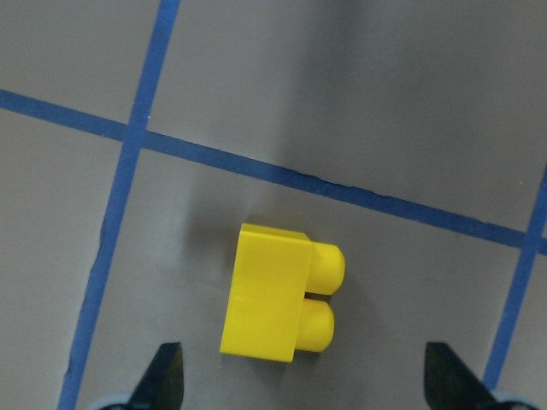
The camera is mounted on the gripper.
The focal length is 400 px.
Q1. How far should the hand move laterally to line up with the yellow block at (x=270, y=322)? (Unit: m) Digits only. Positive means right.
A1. -0.015

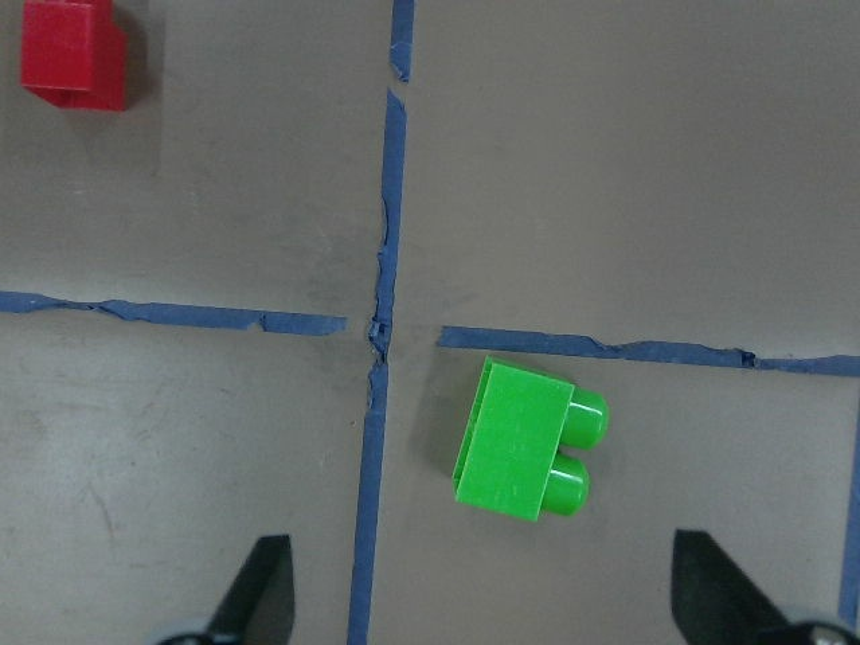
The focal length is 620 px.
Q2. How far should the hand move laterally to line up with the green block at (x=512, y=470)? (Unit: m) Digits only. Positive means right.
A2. 0.022

